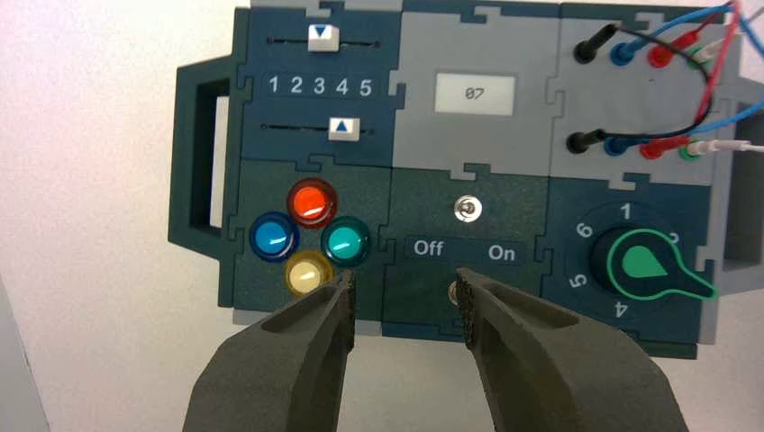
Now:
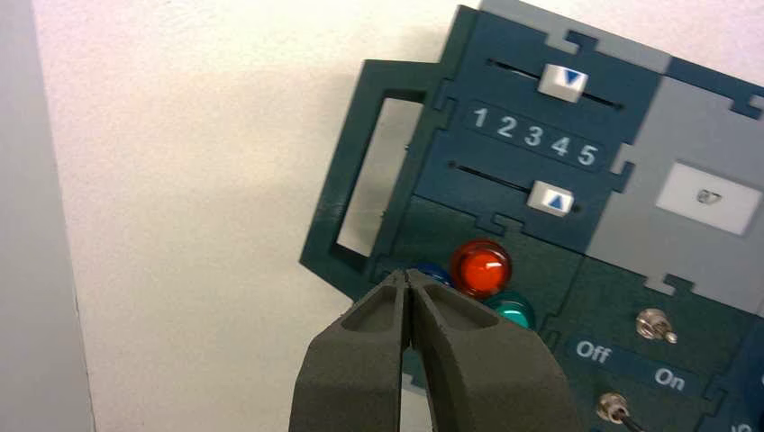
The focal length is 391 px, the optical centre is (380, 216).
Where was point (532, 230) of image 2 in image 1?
[342, 160]
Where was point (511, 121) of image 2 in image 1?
[298, 80]
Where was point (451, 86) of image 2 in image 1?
[246, 67]
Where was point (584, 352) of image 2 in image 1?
[421, 250]
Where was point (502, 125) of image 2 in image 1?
[292, 85]
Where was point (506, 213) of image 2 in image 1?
[318, 152]
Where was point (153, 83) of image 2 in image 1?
[49, 148]
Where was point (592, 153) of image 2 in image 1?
[368, 85]
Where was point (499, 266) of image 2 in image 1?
[325, 196]
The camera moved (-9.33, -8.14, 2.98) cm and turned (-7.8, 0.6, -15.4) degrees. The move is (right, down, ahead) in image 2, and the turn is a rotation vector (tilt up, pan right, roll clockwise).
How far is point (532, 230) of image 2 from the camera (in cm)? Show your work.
Match in image 1: (342, 160)
Lens distortion: small
Corrected for the turn = (342, 160) rotated by (7.8, -0.6, 15.4) degrees = (361, 96)
Shift in x = 361 - 532 = -171 px
Pixels from centre = 361 - 380 = -19 px
Depth = (focal length * move right - pixels from centre * move ahead) / shift = (391 * (-9.33) - (-19) * 2.98) / (-171) = (-3648.03 - (-56.62)) / (-171) = -3591.41 / (-171) = 21.0 cm
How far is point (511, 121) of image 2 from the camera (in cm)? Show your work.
Match in image 1: (298, 80)
Lens distortion: small
Corrected for the turn = (298, 80) rotated by (7.8, -0.6, 15.4) degrees = (338, -2)
Shift in x = 338 - 511 = -173 px
Pixels from centre = 338 - 380 = -42 px
Depth = (focal length * move right - pixels from centre * move ahead) / shift = (391 * (-9.33) - (-42) * 2.98) / (-173) = (-3648.03 - (-125.16)) / (-173) = -3522.87 / (-173) = 20.4 cm
